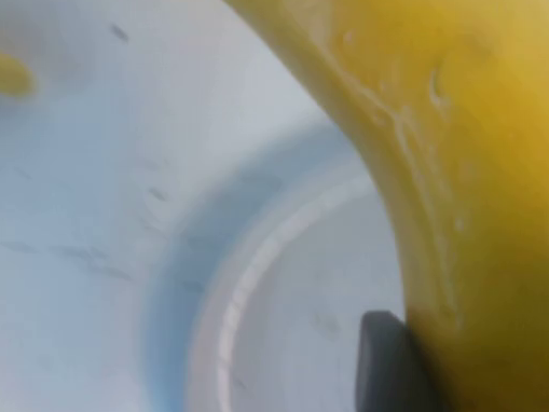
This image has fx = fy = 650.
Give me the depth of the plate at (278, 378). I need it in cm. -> 25.0 centimetres
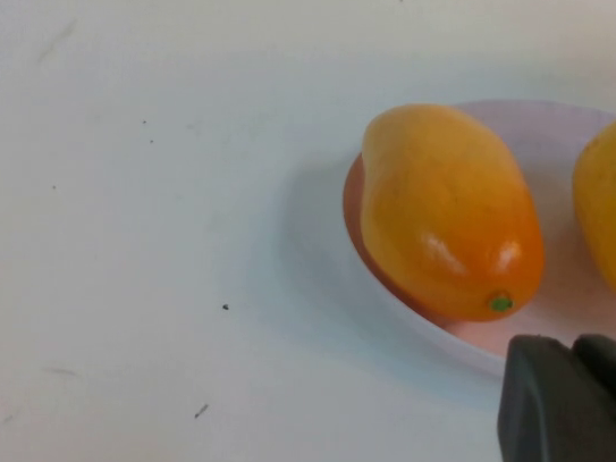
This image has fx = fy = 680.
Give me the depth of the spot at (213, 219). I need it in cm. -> 32.9 centimetres
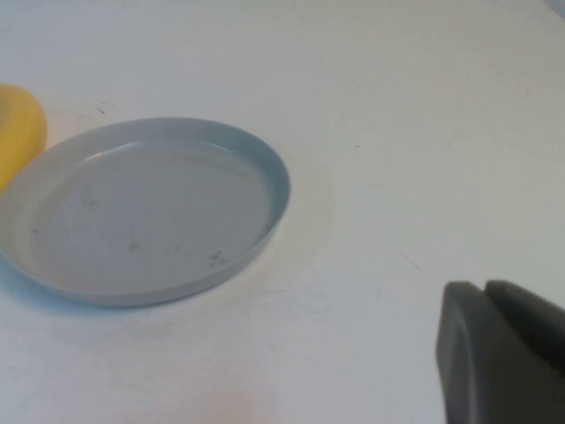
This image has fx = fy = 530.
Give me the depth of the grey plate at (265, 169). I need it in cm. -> 38.6 centimetres
